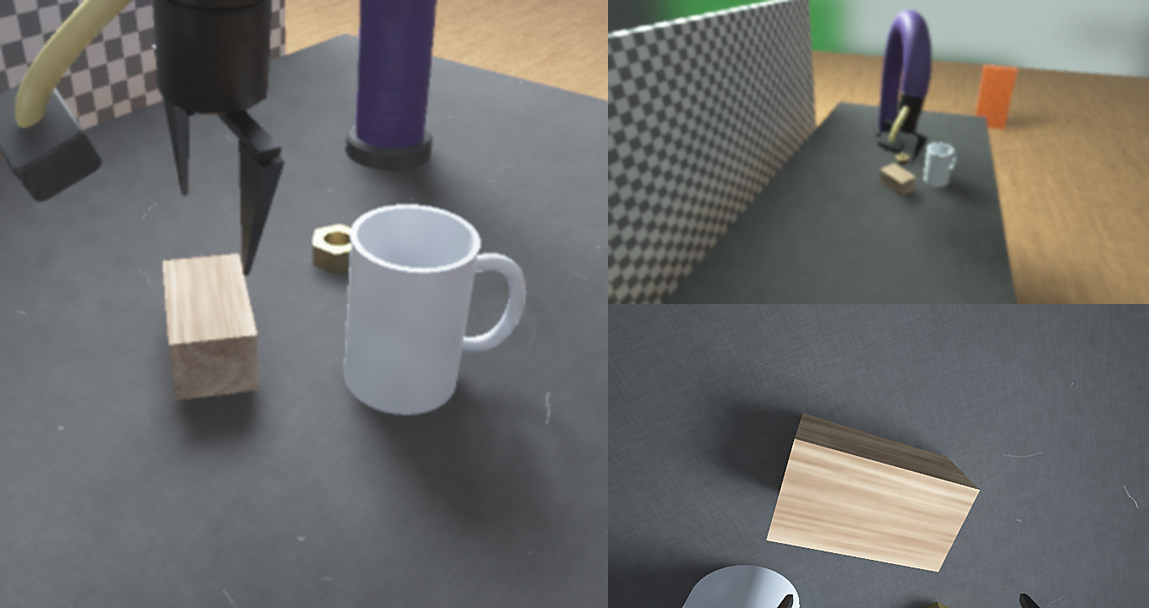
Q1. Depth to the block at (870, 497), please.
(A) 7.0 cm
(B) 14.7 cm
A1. (B) 14.7 cm

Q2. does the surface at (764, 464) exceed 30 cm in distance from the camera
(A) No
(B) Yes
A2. (A) No

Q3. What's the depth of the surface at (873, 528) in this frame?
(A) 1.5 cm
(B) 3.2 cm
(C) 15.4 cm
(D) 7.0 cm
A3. (C) 15.4 cm

